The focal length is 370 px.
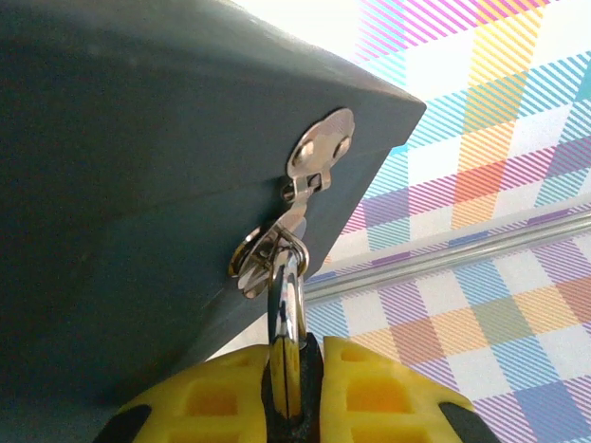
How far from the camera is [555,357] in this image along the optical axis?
2.324 feet

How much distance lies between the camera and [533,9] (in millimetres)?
466

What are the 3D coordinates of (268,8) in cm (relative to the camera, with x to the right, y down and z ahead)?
(-2.9, -23.6, 40.9)

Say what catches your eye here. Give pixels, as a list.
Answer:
- padlock (286, 308)

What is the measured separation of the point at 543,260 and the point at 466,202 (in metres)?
0.261

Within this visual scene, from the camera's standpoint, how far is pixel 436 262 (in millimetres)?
858

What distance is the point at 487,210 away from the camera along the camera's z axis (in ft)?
2.523

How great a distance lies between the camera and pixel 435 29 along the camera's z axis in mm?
463

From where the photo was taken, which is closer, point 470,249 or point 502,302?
point 502,302

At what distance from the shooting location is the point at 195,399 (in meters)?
0.068

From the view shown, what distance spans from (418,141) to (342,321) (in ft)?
1.462

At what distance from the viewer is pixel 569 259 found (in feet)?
2.672

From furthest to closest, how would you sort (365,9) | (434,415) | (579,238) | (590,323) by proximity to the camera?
(579,238) > (590,323) > (365,9) > (434,415)

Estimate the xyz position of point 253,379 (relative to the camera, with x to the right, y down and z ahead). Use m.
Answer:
(-0.008, 0.030, 0.071)

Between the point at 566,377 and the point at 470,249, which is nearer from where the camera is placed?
the point at 566,377

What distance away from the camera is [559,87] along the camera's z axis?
22.23 inches

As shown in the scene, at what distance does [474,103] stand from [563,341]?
0.505m

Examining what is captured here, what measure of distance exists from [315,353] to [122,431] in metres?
0.040
